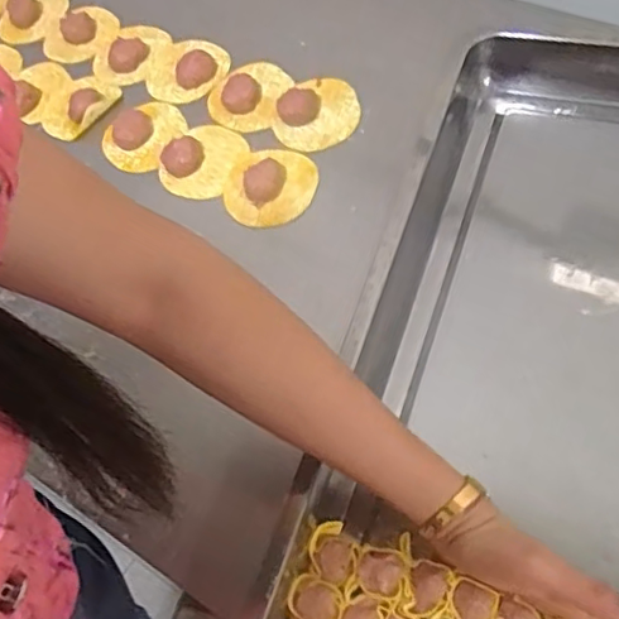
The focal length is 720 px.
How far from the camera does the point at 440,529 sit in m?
0.40

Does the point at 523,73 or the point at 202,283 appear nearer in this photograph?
the point at 202,283

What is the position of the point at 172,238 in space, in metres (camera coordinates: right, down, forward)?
(-0.071, -0.037, 0.369)

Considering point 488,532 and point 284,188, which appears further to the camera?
point 284,188

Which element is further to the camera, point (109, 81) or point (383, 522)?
point (109, 81)

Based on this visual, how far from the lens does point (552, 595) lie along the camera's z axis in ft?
1.21

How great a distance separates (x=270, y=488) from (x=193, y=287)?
1.118 feet

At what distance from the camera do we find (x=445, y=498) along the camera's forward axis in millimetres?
407

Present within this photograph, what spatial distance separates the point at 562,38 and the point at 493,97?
0.229 ft

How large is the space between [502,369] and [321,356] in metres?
0.19

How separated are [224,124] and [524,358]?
35.6 centimetres

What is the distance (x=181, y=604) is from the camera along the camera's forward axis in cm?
125.0

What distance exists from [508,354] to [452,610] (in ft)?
0.63

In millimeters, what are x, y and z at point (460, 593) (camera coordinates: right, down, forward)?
(90, 169, 426)

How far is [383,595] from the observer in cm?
43.4

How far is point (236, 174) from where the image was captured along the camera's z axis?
2.118ft

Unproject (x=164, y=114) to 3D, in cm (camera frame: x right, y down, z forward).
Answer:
(-14.2, -19.0, 70.6)

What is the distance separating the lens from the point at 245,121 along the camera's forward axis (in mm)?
688

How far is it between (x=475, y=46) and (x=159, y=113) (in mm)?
300

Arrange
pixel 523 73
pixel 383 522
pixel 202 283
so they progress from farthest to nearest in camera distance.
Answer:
pixel 523 73, pixel 383 522, pixel 202 283

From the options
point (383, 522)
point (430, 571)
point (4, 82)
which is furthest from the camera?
point (383, 522)

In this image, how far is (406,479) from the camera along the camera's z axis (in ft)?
1.31

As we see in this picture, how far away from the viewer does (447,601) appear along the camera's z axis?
0.43 metres
